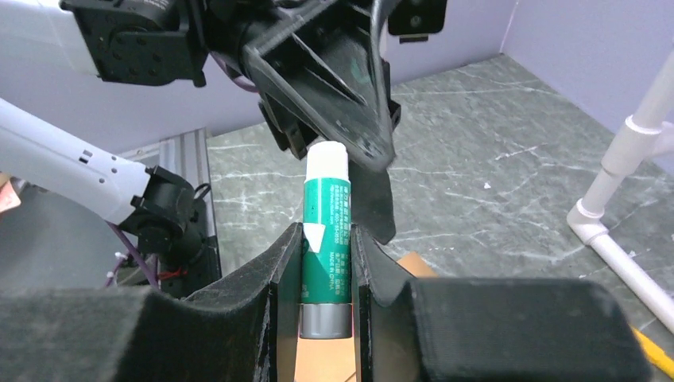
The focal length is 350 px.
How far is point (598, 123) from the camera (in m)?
0.63
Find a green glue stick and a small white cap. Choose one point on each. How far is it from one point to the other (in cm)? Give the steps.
Green glue stick: at (326, 260), depth ≈ 12.6 cm
Small white cap: at (326, 157), depth ≈ 14.1 cm
Gap in the image plane ≈ 3.9 cm
Depth gap = 14.1 − 12.6 = 1.5 cm
Straight-line distance = √(gap in the image plane² + depth gap²) = √(3.9² + 1.5²) = 4.2 cm
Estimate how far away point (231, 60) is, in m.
0.26
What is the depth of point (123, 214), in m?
0.39
